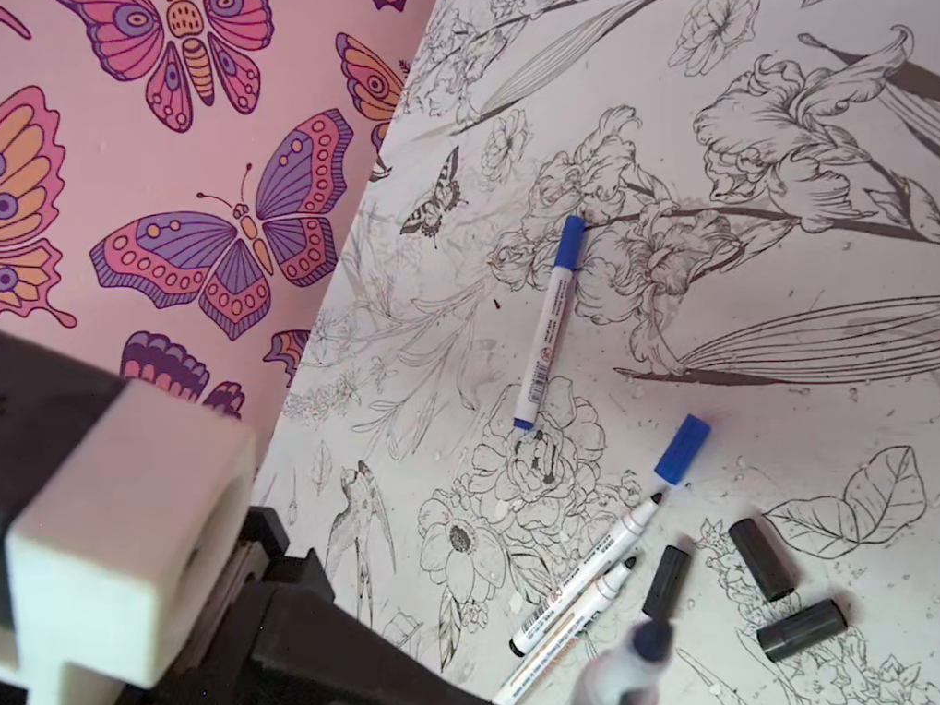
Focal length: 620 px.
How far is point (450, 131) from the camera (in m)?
0.57
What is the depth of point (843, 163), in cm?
30.8
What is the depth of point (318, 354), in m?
0.65
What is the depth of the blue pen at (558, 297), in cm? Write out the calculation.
Real size ≈ 14.0 cm
Edges: (520, 431), (581, 217)
Size in pixels = √((581 - 520)² + (431 - 217)²) = 223 px
Depth = focal length × real size / size in pixels = 620 × 14.0 / 223 = 38.9 cm
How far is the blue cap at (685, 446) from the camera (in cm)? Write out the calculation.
Real size ≈ 3.5 cm
Edges: (664, 481), (702, 420)
Size in pixels = √((702 - 664)² + (481 - 420)²) = 72 px
Depth = focal length × real size / size in pixels = 620 × 3.5 / 72 = 30.1 cm
